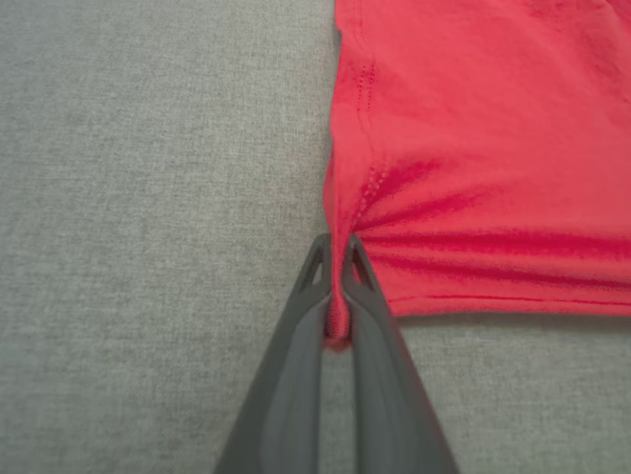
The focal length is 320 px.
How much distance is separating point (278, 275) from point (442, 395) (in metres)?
0.066

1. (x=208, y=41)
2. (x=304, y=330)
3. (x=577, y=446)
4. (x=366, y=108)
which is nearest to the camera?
(x=304, y=330)

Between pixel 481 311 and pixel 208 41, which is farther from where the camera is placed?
pixel 208 41

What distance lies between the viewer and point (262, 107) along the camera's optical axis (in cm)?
14.4

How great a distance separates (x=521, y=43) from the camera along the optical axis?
0.591 ft

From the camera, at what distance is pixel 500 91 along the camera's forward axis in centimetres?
16.1

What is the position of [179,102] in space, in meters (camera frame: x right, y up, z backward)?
(-0.060, 0.060, -0.141)

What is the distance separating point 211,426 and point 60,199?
0.094 meters

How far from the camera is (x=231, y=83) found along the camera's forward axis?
5.91 inches

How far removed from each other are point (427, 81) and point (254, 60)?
3.53 inches

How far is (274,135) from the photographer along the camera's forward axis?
0.449 feet

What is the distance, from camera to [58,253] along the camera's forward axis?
0.106 metres

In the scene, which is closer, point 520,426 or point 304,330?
point 304,330

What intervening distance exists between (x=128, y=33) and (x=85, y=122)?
0.070 metres

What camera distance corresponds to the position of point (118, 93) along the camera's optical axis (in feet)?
0.462

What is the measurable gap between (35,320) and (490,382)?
0.145 meters

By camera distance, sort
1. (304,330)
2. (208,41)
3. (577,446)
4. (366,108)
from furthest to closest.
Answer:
1. (208,41)
2. (366,108)
3. (577,446)
4. (304,330)

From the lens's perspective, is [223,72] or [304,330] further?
[223,72]

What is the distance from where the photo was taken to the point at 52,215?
0.111 m

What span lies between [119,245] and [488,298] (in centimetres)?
12.8

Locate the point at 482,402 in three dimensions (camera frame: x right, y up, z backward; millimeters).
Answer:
(55, -54, -103)

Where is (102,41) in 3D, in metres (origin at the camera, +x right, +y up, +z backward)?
(-0.110, 0.101, -0.160)

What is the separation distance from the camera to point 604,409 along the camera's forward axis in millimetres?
105
